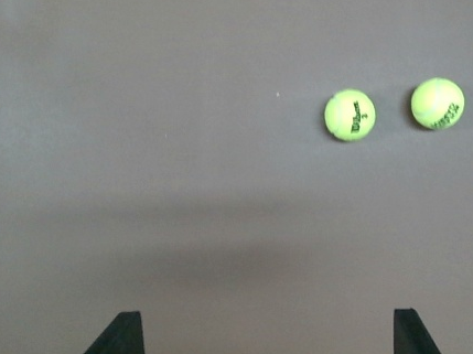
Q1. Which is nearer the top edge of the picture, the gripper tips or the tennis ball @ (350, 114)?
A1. The tennis ball @ (350, 114).

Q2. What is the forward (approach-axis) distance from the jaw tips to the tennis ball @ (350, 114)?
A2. 403 millimetres.

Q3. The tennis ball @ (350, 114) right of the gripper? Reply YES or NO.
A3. YES.

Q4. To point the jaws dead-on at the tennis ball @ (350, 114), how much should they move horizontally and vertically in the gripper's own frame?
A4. 84 millimetres to the right, then 77 millimetres up.

